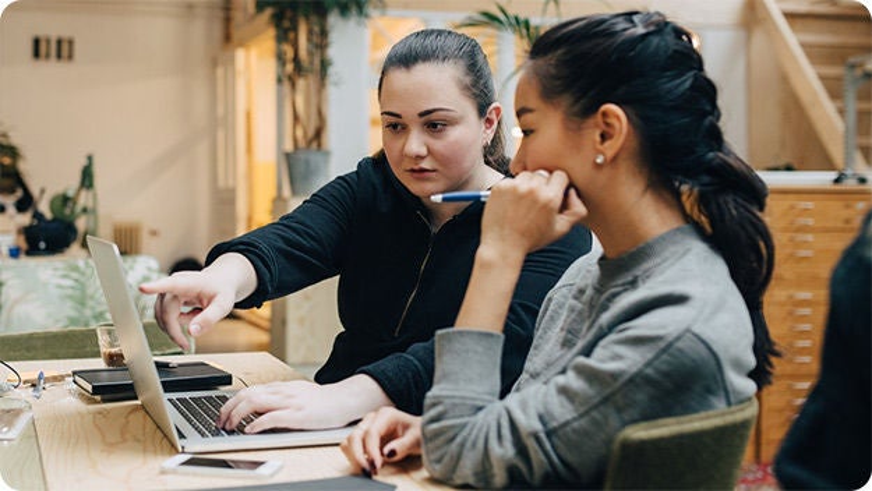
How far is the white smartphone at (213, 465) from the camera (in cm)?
115.0
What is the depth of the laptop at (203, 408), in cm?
130.7
